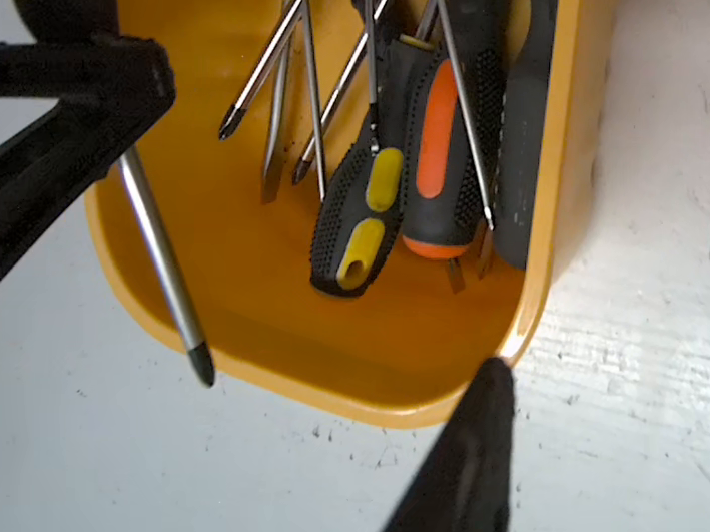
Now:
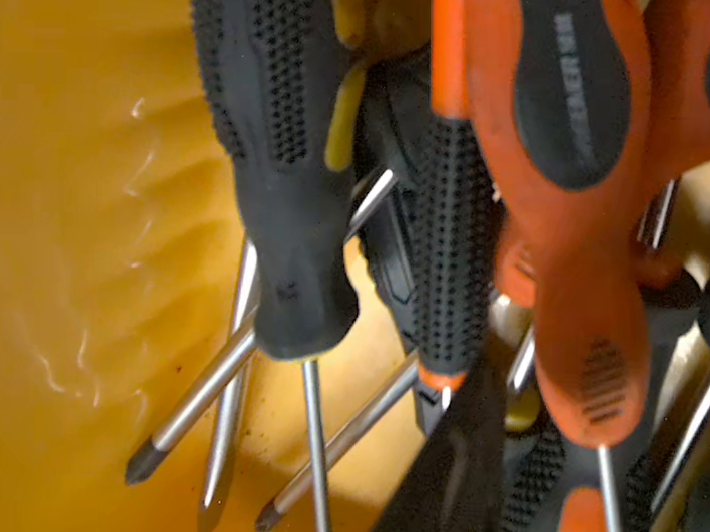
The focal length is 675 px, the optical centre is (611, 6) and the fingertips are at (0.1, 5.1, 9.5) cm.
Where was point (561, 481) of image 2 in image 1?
[436, 65]
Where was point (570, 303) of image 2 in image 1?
out of view
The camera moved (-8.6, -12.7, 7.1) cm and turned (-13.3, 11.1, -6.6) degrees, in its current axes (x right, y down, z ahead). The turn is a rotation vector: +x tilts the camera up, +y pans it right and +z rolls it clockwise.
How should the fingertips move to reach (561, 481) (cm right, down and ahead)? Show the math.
Match in image 1: (436, 65)
Lens distortion: small
Corrected for the turn = (436, 65) rotated by (13.3, -11.1, 6.6) degrees = (287, -125)
Parallax in y = -125 - 481 = -606 px
Pixels from centre = -125 - 6 = -131 px
Depth = (focal length × move down - pixels from centre × move ahead) / parallax = (675 × (-12.7) - (-131) × 7.1) / (-606) = (-8572.5 - (-930.1)) / (-606) = -7642.4 / (-606) = 12.6 cm
Right of the camera ≈ -0.9 cm
Down from the camera ≈ 8.3 cm
Offset = (right, down, depth) - fingertips = (-0.9, 8.3, 12.6) - (0.1, 5.1, 9.5) = (-1.0, 3.2, 3.1) cm
Is that point where the fingertips would close? no
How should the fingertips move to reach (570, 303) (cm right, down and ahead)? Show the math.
Match in image 1: out of view, so can't triangulate
Depth ≈ 10.1 cm
Right of the camera ≈ -0.6 cm
Down from the camera ≈ 4.1 cm
Offset = (right, down, depth) - fingertips = (-0.6, 4.1, 10.1) - (0.1, 5.1, 9.5) = (-0.7, -1.0, 0.6) cm
Is that point where the fingertips would close? maybe
